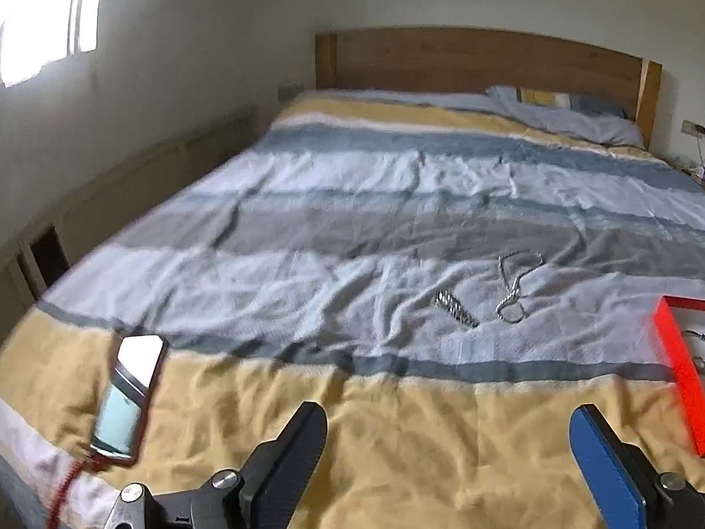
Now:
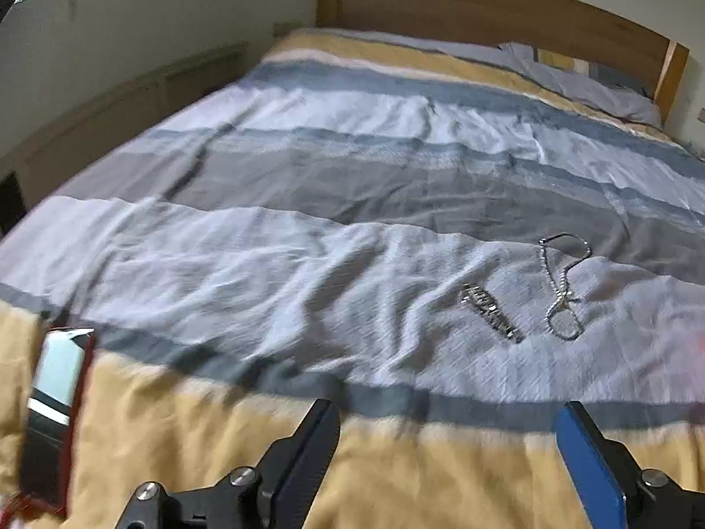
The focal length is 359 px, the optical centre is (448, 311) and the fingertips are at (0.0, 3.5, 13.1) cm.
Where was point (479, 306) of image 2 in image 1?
[446, 305]
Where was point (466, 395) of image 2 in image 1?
[433, 360]
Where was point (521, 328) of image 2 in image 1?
[477, 317]
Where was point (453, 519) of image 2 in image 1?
[418, 432]
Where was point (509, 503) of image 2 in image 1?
[458, 424]
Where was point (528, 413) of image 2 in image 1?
[477, 370]
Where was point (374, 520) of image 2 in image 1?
[364, 429]
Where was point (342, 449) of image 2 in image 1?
[346, 394]
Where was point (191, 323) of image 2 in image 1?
[244, 327]
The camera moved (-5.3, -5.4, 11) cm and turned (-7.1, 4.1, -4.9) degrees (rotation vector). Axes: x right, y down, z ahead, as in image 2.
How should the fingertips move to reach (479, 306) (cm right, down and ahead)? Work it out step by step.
Same point in image 1: (446, 305)
Lens distortion: small
Without the rotation = (446, 305) rotated by (7.1, -4.1, 4.9) degrees = (423, 259)
Disparity in x = 423 - 479 = -56 px
Pixels from centre = 423 - 448 = -25 px
Depth = (focal length * move right - pixels from centre * move ahead) / disparity = (359 * (-5.3) - (-25) * 11) / (-56) = (-1902.7 - (-275)) / (-56) = -1627.7 / (-56) = 29.1 cm
Right of the camera = (x - centre x) * depth / focal length = (479 - 448) * 29.1 / 359 = 2.5 cm
Down from the camera = (y - centre y) * depth / focal length = (306 - 311) * 29.1 / 359 = -0.4 cm
From the fingertips = (right, down, depth) - fingertips = (2.5, -0.4, 29.1) - (0.0, 3.5, 13.1) = (2.5, -3.9, 16.0) cm
If I closed now, would that point be between the fingertips? no
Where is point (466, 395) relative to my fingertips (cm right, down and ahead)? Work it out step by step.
Same point in image 1: (433, 360)
Lens distortion: small
Without the rotation = (433, 360) rotated by (7.1, -4.1, 4.9) degrees = (405, 313)
Disparity in y = 313 - 395 = -82 px
Pixels from centre = 313 - 311 = 2 px
Depth = (focal length * move down - pixels from centre * move ahead) / disparity = (359 * (-5.4) - 2 * 11) / (-82) = (-1938.6 - 22) / (-82) = -1960.6 / (-82) = 23.9 cm
Right of the camera = (x - centre x) * depth / focal length = (466 - 448) * 23.9 / 359 = 1.2 cm
Down from the camera = (y - centre y) * depth / focal length = (395 - 311) * 23.9 / 359 = 5.6 cm
From the fingertips = (right, down, depth) - fingertips = (1.2, 5.6, 23.9) - (0.0, 3.5, 13.1) = (1.2, 2.1, 10.8) cm
If I closed now, would that point be between the fingertips? no
